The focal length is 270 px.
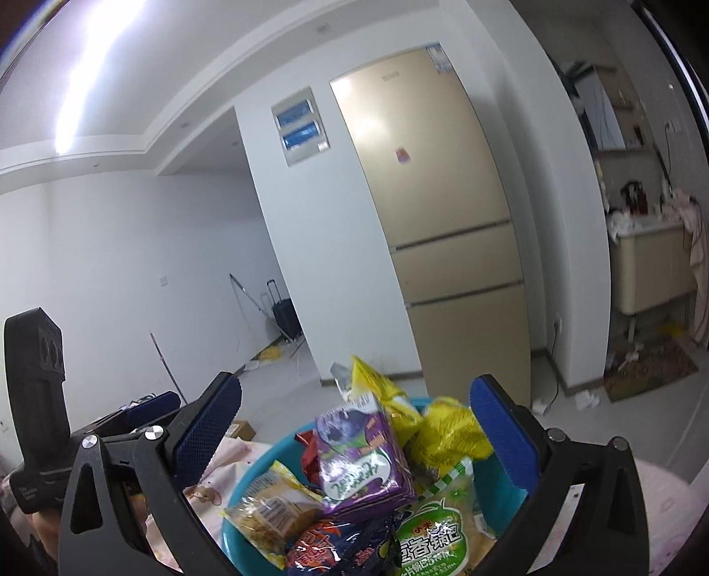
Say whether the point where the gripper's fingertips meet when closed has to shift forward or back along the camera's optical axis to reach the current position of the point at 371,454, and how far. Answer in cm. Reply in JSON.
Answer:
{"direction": "forward", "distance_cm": 5.9}

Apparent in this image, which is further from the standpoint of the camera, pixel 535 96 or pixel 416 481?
pixel 535 96

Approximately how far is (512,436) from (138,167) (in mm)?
3123

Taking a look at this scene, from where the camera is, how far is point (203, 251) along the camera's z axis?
264.7 cm

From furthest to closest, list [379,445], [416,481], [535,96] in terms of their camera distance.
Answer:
[535,96], [416,481], [379,445]

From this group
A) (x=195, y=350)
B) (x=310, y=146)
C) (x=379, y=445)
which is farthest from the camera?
(x=195, y=350)

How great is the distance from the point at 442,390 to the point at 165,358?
2.333 m

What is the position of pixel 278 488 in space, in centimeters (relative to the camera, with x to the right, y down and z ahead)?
(-7.5, 19.2, 21.4)

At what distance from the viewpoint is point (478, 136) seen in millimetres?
826

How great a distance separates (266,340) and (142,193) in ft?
7.616

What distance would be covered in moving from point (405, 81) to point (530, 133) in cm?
60.1

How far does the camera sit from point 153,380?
1.867 meters

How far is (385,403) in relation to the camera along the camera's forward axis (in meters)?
0.271

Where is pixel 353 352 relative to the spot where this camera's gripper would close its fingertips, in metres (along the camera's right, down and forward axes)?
(-0.002, 0.377, 1.826)

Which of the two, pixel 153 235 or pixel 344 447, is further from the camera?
pixel 153 235

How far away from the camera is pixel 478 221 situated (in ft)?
3.080

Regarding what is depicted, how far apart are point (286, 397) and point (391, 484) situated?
7.065 ft

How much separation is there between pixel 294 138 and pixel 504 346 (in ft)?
5.682

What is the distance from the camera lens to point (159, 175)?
2.141m

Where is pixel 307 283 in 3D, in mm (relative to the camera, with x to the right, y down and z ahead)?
(-329, -86, 1904)

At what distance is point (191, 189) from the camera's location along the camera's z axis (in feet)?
8.335

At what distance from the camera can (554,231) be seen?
3.262 feet

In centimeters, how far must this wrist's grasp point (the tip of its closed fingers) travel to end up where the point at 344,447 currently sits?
12.0

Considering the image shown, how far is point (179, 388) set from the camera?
210.3 cm

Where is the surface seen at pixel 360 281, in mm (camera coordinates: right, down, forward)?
(42, -93, 1764)

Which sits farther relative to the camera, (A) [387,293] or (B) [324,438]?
(A) [387,293]

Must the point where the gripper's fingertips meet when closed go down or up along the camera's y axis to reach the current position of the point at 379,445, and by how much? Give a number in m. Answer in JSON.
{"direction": "down", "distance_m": 0.082}
